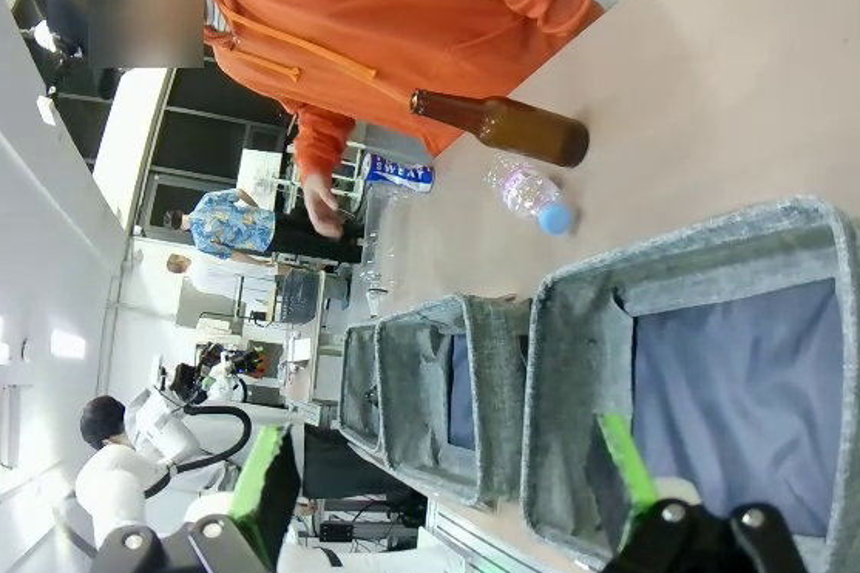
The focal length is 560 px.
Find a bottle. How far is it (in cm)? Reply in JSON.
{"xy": [511, 125], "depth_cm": 54.1}
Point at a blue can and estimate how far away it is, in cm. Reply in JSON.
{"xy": [377, 169], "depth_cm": 102.4}
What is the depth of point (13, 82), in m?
2.229
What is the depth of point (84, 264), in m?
4.215
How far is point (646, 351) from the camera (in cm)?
44.0
